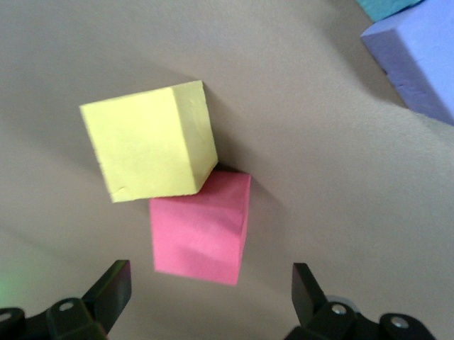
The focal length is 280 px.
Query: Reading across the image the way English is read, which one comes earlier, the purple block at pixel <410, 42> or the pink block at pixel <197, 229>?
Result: The pink block
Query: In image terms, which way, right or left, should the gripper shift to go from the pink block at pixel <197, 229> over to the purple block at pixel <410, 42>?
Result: Right
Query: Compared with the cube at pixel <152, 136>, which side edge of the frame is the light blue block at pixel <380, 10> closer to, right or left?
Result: Right
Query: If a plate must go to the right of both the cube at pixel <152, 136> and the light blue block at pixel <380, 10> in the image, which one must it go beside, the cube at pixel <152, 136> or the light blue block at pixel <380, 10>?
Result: The light blue block
